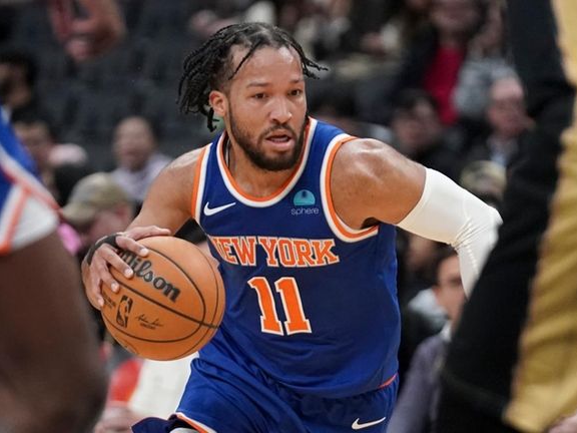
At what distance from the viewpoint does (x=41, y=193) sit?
532 cm

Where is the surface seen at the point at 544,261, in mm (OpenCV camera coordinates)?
(559, 97, 5609)

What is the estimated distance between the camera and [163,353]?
8.65m

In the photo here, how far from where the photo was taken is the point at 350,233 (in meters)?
9.06

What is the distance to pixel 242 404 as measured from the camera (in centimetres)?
919

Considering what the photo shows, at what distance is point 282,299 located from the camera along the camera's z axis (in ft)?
30.3

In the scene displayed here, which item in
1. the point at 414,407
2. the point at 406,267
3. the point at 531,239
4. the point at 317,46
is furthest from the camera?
the point at 317,46

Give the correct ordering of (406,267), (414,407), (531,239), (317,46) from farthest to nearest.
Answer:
1. (317,46)
2. (406,267)
3. (414,407)
4. (531,239)

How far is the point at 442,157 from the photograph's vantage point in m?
17.4

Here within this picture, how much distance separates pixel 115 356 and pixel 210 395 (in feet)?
11.9

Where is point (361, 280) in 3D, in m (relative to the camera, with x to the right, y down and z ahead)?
(0.26, 0.23, 9.21)

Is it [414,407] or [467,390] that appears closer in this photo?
[467,390]

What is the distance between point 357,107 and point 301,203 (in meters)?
10.8

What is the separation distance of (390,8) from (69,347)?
19.0 metres

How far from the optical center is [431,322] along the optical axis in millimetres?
12567

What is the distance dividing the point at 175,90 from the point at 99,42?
15.9 meters

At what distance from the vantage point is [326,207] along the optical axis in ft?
29.6

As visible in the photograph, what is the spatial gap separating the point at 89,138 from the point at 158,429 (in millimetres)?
16121

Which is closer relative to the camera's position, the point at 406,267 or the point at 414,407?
the point at 414,407

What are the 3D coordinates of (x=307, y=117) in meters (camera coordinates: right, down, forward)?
(0.07, -0.36, 9.43)

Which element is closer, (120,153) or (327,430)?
(327,430)

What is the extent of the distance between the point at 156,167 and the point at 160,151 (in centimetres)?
357

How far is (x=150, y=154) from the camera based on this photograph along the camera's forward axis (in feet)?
61.5
